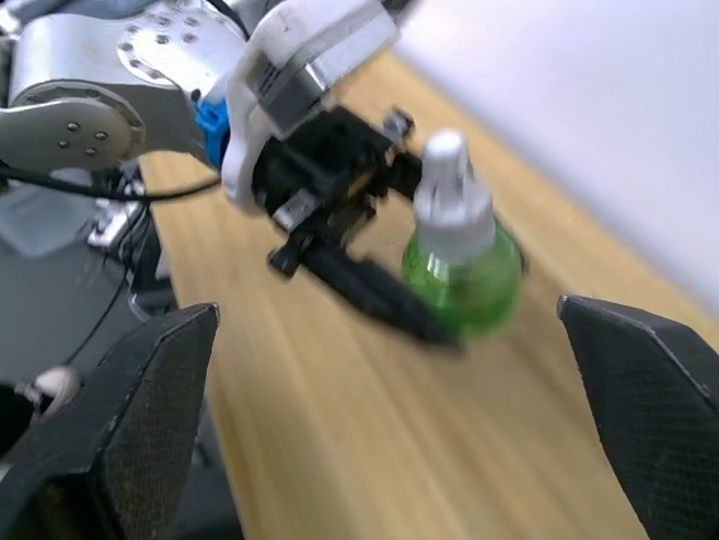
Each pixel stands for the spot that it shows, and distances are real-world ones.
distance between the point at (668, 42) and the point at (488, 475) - 24.6 centimeters
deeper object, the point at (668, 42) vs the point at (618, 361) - the point at (668, 42)
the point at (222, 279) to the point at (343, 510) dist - 18.2 centimeters
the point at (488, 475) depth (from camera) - 24.9 centimeters
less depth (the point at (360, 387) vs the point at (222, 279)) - the point at (360, 387)
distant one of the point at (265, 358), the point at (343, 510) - the point at (265, 358)
